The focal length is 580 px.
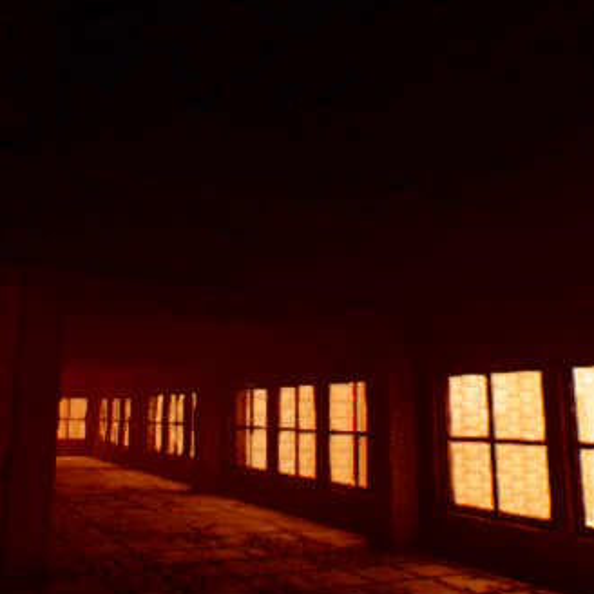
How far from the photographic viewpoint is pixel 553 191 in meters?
3.50

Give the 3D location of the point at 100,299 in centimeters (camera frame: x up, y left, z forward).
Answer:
(-2, 182, 512)

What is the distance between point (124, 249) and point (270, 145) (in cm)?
202

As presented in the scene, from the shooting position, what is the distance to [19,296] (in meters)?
4.71

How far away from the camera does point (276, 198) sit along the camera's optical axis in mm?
3460

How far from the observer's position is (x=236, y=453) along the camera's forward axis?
1078 cm

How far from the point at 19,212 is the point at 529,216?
323 centimetres

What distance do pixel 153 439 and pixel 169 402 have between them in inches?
79.2

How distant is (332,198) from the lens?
3491mm

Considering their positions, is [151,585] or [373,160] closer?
[373,160]

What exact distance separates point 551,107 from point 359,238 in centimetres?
179

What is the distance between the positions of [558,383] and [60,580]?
186 inches

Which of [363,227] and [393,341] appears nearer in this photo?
[363,227]

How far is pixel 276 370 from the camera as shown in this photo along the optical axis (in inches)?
382

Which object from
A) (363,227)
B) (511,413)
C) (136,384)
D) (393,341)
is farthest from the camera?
(511,413)

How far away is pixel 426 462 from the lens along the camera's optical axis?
270 inches

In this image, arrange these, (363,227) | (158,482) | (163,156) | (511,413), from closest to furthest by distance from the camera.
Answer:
(163,156) < (363,227) < (158,482) < (511,413)

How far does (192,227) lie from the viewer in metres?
3.92

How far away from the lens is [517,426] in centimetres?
6153

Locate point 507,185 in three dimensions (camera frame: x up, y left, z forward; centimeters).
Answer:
(60, -111, 340)

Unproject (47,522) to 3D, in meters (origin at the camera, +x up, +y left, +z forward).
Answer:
(-1.89, 2.09, 4.53)

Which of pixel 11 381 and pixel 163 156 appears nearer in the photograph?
pixel 163 156

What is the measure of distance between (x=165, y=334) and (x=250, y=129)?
666 cm
